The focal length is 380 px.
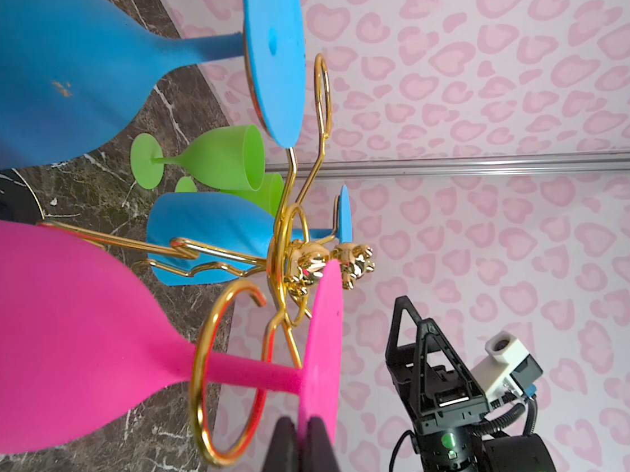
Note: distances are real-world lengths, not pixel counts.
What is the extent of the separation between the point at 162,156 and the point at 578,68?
72.9cm

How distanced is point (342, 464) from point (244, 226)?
65.7 cm

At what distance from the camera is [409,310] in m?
0.482

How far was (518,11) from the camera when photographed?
1.954ft

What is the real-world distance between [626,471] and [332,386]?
877 millimetres

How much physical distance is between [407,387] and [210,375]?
0.385 metres

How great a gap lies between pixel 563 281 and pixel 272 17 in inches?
35.50

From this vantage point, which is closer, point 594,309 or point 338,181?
point 594,309

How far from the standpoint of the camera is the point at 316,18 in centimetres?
61.6

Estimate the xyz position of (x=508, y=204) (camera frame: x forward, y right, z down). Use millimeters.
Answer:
(906, 451, -71)

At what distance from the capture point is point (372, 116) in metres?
0.821

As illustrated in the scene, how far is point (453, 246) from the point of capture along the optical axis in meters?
0.898

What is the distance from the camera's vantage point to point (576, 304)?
81.7 cm

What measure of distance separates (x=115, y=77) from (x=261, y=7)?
0.077 metres

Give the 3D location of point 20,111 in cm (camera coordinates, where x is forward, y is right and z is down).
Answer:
(15.0, -12.4, -4.9)

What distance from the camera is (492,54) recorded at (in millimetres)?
667

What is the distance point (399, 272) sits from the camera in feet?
2.954

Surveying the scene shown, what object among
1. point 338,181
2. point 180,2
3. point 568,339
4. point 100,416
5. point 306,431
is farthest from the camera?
point 338,181

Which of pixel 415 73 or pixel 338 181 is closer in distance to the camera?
pixel 415 73

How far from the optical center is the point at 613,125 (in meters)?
0.801

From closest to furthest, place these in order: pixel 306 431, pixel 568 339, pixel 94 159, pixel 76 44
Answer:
1. pixel 306 431
2. pixel 76 44
3. pixel 94 159
4. pixel 568 339

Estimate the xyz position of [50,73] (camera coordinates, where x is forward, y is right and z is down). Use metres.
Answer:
(0.145, -0.107, -0.062)

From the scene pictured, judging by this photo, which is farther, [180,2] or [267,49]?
[180,2]
